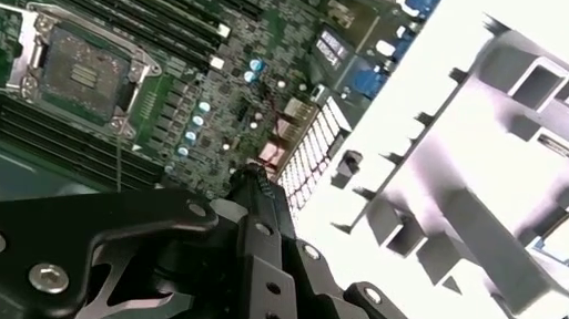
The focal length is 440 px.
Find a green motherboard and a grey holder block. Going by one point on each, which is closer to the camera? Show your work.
Green motherboard: pixel (114, 74), depth ≈ 33.2 cm
Grey holder block: pixel (534, 296), depth ≈ 27.5 cm
Depths: 27.5 < 33.2
Closer: grey holder block
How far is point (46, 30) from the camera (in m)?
0.314
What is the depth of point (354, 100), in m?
0.225
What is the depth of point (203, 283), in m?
0.115
